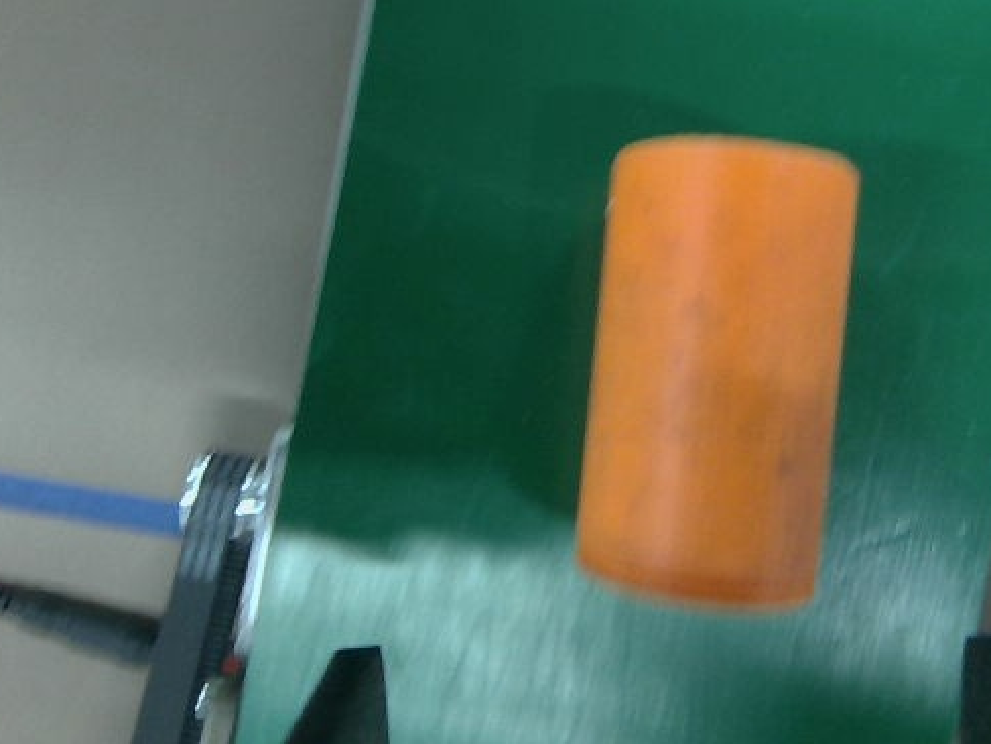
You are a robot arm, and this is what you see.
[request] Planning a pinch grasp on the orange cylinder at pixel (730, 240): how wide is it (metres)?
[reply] Around 0.046 m, I'd say.
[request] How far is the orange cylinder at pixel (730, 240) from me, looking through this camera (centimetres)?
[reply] Approximately 16.6 cm.
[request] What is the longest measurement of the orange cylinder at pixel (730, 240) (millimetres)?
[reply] My estimate is 81 mm.
